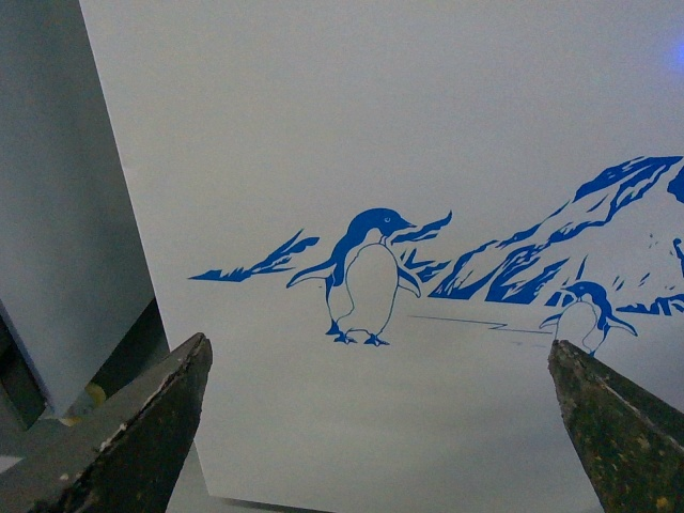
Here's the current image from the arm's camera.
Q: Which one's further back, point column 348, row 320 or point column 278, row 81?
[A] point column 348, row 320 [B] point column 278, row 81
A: [A] point column 348, row 320
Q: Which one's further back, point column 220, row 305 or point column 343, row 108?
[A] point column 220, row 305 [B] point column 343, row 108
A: [A] point column 220, row 305
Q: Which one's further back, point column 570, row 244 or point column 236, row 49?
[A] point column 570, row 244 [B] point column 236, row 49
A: [A] point column 570, row 244
